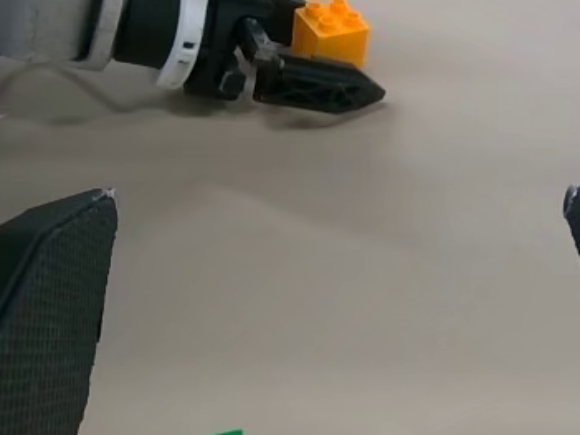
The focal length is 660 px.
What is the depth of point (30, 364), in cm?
6.8
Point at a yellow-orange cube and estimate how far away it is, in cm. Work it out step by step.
Position in the image: (331, 30)
Opposite edges: (295, 21), (368, 36)
Span in the image = sqrt((368 - 295)**2 + (36 - 21)**2) = 75 px
Real span ~ 4.0 cm
Distance from the camera = focal length * real span / span in the image = 660 * 4.0 / 75 = 35.2 cm
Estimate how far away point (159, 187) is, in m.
0.295
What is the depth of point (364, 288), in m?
0.260
